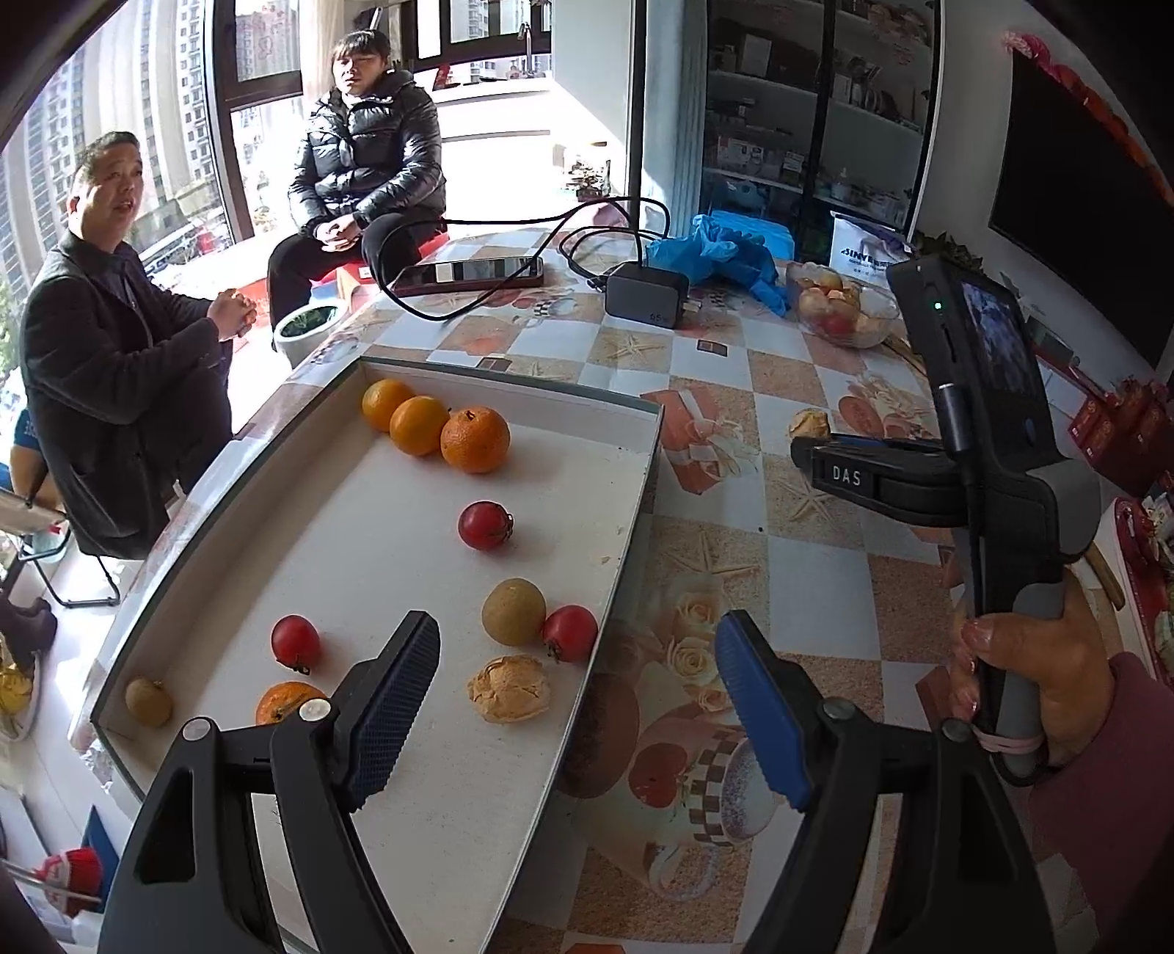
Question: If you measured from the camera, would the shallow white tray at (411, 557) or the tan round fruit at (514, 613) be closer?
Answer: The tan round fruit

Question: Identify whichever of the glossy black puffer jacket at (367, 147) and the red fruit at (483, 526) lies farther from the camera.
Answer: The glossy black puffer jacket

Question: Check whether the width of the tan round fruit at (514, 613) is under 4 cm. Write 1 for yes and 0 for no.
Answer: 1

